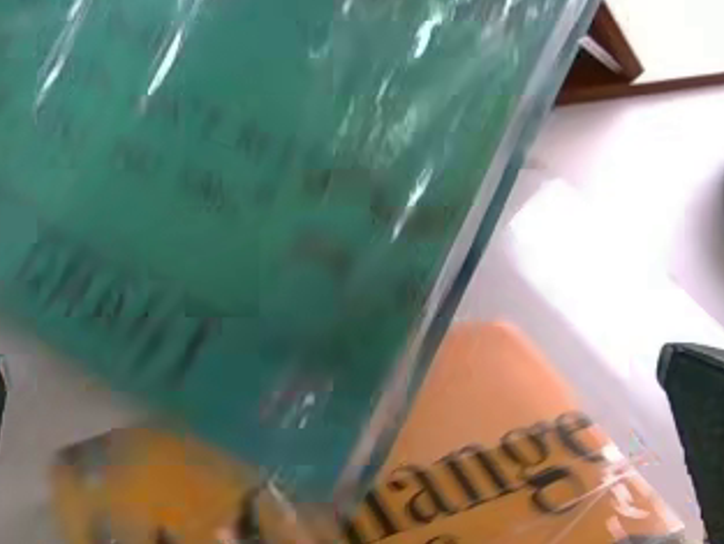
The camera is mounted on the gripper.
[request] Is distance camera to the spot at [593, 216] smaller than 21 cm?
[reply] No
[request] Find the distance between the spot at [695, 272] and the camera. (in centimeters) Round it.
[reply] 33 cm
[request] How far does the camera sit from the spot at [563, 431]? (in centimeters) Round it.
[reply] 24 cm
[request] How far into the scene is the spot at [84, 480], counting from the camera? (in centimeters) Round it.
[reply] 21 cm
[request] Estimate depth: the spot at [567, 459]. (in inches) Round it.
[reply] 9 in
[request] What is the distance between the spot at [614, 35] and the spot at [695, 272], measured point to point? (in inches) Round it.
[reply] 6 in
